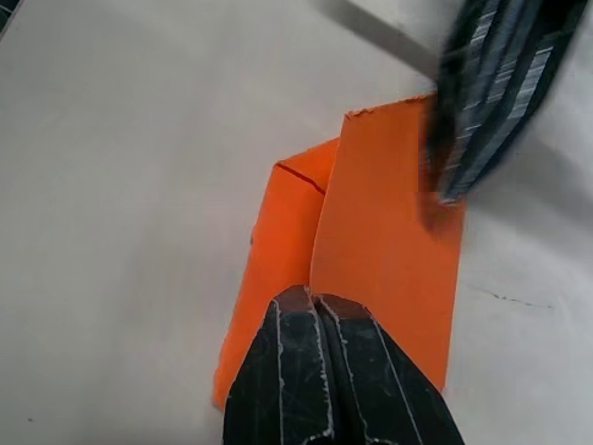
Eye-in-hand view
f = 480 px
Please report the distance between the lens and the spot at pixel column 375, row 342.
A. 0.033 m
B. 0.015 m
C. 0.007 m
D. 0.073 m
D

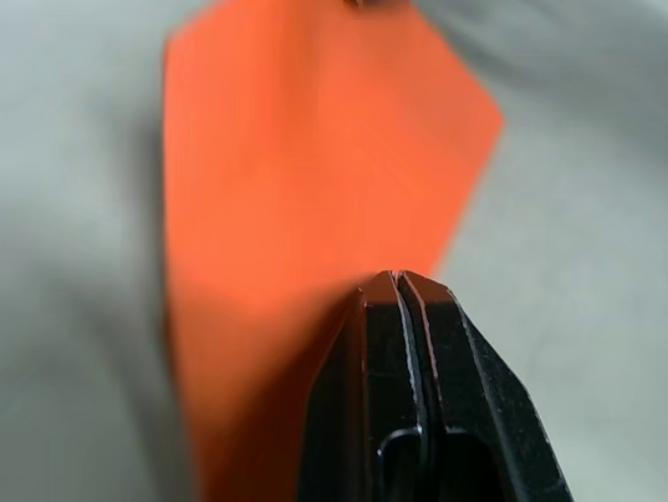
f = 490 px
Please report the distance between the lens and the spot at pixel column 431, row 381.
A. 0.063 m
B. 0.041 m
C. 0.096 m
A

